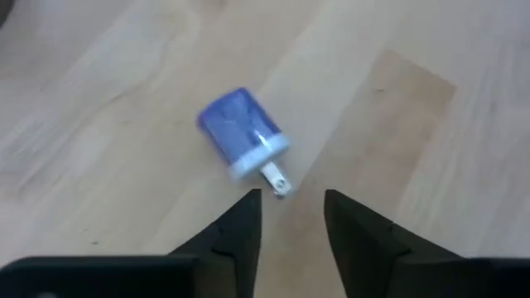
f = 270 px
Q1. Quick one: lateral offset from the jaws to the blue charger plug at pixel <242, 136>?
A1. Left: 2.0cm

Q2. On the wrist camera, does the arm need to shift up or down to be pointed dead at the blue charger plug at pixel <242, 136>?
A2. Up

